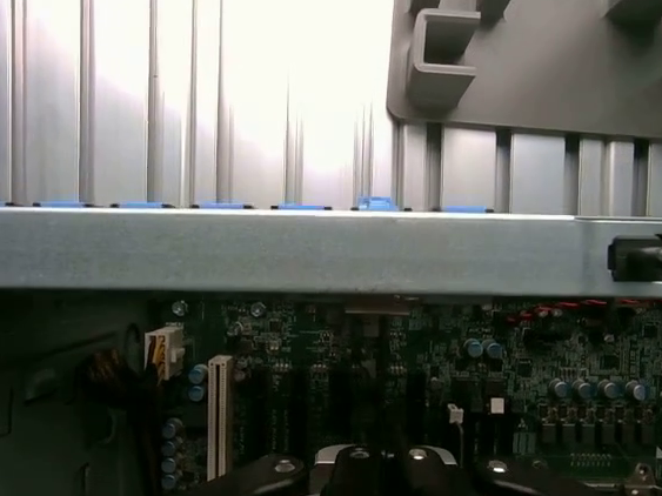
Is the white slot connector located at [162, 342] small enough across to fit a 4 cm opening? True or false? True.
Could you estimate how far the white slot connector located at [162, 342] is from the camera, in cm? 22.3
